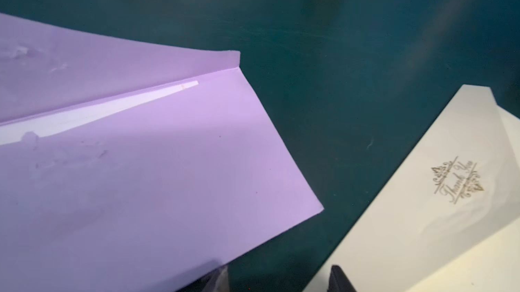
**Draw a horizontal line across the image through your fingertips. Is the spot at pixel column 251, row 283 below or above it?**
In the image, the spot at pixel column 251, row 283 is below the fingertips.

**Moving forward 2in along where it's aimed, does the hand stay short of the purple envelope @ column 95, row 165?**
No

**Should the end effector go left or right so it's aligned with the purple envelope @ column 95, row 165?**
My answer: left.

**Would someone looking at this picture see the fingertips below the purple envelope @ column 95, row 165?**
Yes.

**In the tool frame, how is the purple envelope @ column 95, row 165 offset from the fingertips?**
Shift 3.5in left, 1.0in up and 1.2in forward.

